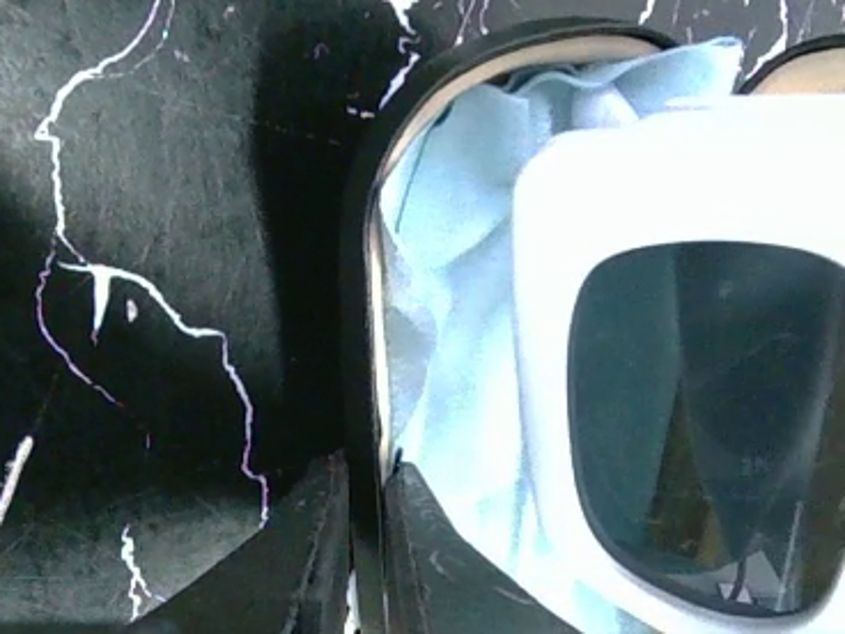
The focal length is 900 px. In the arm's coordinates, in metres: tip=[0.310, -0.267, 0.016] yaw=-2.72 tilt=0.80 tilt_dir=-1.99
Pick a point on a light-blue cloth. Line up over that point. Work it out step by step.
Light-blue cloth: pixel (446, 196)
Going straight down, the gripper lands at: (341, 468)
Error right in the image ≈ 0.002 m
Error up in the image ≈ 0.049 m
Image right, in the arm's axes = (cos(yaw), sin(yaw)) = (cos(-2.72), sin(-2.72)) = (-0.912, -0.409)
Image up, in the arm's axes = (-sin(yaw), cos(yaw)) = (0.409, -0.912)
Move = error right × image right + error up × image up = 0.002 × (-0.912, -0.409) + 0.049 × (0.409, -0.912) = (0.018, -0.046) m
New position = tip + move = (0.310, -0.267) + (0.018, -0.046) = (0.328, -0.313) m
Length of the move = √(0.018² + (-0.046)²) = 0.049 m
Lined up before moving (within 0.02 m)? 0.049 ≥ 0.02, so no
